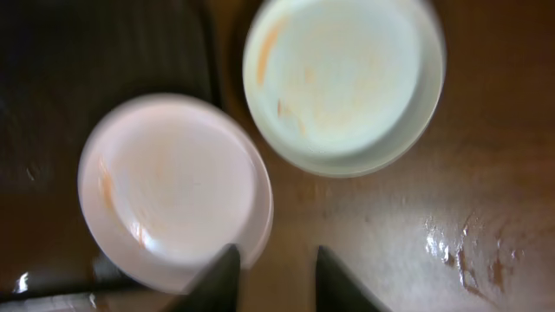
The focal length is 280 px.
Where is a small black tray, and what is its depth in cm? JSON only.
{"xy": [93, 52], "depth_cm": 27.5}
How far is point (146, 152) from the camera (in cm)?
28.5
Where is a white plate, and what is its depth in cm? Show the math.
Location: (176, 189)
Opposite edges: (87, 224), (259, 155)
Span in the image = √((259 − 87)² + (224 − 155)²) = 185 px
True span ≈ 18.9 cm
Depth = focal length × true span / span in the image = 280 × 18.9 / 185 = 28.6 cm
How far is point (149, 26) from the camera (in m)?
0.27
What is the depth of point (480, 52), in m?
0.29
